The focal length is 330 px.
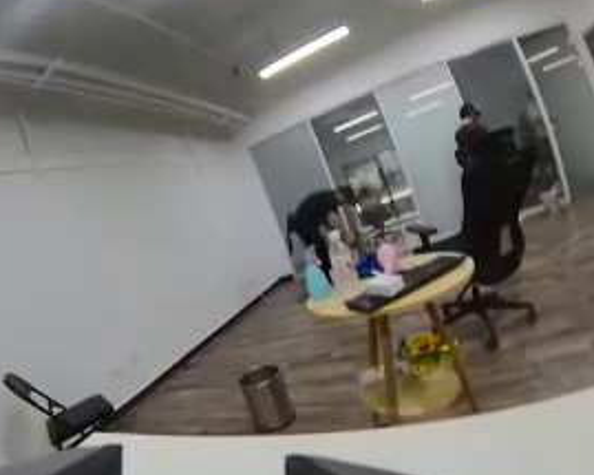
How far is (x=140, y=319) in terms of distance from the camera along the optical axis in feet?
8.84

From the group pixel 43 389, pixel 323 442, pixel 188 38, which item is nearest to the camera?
pixel 323 442

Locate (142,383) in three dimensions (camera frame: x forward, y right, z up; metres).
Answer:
(2.465, -1.300, -1.263)

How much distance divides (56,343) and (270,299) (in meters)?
3.17

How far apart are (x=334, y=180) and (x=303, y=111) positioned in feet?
3.88

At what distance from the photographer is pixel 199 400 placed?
2.16 meters

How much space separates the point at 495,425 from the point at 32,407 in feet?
8.07

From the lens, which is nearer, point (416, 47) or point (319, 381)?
point (319, 381)

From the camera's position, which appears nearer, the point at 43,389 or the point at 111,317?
the point at 43,389

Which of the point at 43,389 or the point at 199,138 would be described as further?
the point at 199,138

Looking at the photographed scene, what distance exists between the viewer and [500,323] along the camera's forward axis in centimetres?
202.1

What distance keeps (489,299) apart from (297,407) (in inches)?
55.86

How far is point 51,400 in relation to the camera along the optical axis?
163.3 centimetres

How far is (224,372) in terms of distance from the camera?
2581 mm

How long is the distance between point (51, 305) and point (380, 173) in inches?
183.23

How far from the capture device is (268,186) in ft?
18.84

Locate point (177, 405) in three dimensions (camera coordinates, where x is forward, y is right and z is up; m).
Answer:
(2.159, -0.849, -1.258)

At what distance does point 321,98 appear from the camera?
5.18 m

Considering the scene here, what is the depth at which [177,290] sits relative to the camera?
3.28 metres

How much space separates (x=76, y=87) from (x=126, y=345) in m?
2.31

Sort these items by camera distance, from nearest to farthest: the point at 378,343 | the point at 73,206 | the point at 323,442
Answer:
the point at 323,442
the point at 378,343
the point at 73,206

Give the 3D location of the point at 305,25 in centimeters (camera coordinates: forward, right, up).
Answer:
(470.6, 25.9, 313.4)

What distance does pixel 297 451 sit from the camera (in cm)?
37.4
